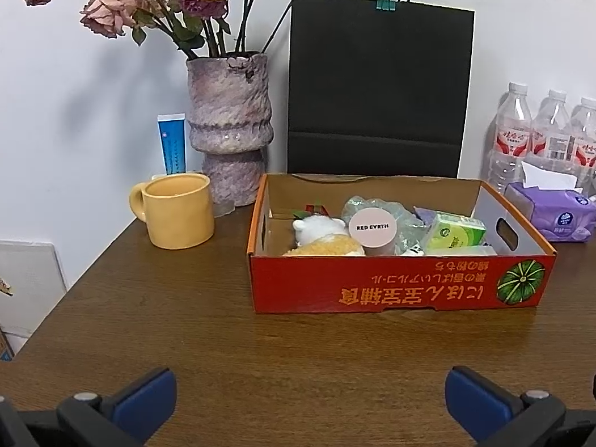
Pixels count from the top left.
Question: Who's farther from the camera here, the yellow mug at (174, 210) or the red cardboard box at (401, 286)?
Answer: the yellow mug

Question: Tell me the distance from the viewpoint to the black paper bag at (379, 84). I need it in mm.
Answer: ~538 millimeters

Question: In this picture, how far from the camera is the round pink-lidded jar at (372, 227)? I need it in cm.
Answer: ~47.4 centimeters

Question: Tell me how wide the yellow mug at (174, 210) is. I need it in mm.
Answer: ~91 millimeters

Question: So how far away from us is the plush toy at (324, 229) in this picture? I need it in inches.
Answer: ~18.4 inches

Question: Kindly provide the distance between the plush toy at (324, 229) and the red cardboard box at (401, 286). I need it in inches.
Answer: ~4.4 inches

